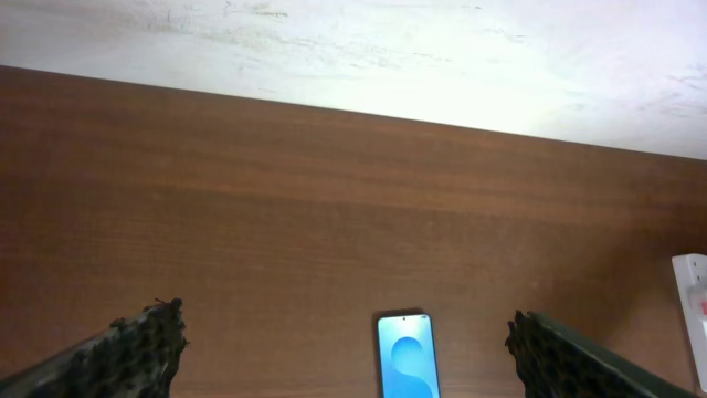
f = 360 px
Is the phone leftward or rightward of the gripper?
Right, as far as I can tell.
how far do I still have to push forward to be even with the phone
About 10.5 in.
